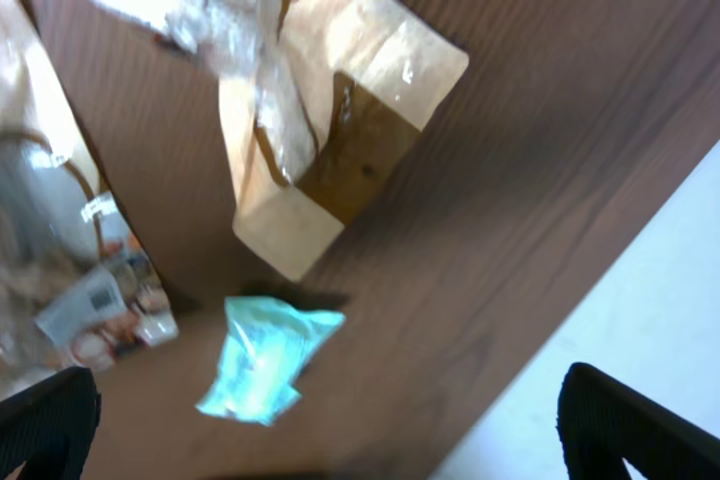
If the teal packet near x=279, y=334 started tipping sideways toward the barcode near x=102, y=298, which side of the teal packet near x=279, y=334, right or left as the camera sees it, would need a brace?
=> left
Would the left arm have the shorter reach to the barcode near x=102, y=298, if arms stood at the photo's left and right edges?
=> yes
